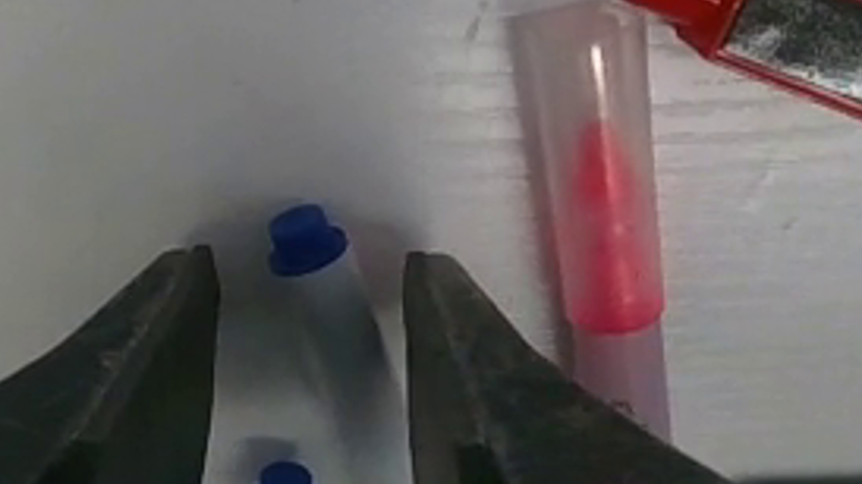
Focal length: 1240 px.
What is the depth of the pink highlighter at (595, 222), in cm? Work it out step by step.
Physical size ≈ 1.4 cm
Edges: (546, 226), (656, 219)
Size in the image = sqrt((656 - 546)^2 + (226 - 219)^2) = 110 px
Depth = focal length * physical size / size in the image = 1240 * 1.4 / 110 = 15.8 cm
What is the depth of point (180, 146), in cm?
14.4
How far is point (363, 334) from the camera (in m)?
0.15
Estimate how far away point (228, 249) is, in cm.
15.0
